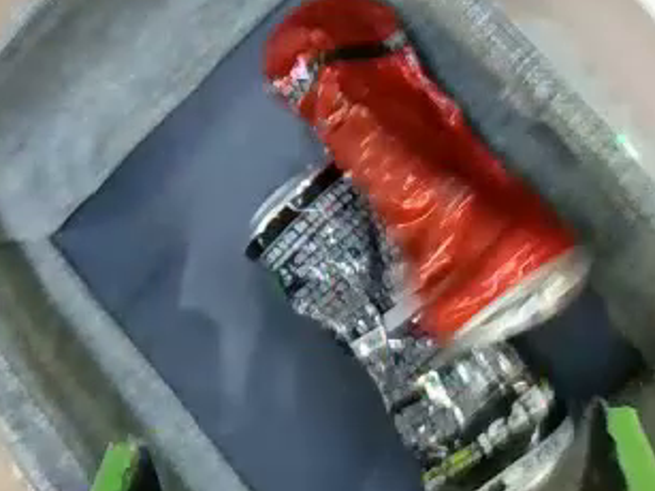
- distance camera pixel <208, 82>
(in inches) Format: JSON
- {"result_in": 12.2}
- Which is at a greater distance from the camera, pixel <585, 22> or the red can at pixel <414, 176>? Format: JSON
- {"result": "pixel <585, 22>"}
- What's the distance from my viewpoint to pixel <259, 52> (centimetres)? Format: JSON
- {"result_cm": 30.4}
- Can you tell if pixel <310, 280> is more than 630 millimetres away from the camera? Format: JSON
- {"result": false}
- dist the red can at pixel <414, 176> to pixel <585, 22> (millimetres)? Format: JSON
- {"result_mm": 110}
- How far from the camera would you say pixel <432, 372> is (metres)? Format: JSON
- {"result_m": 0.254}
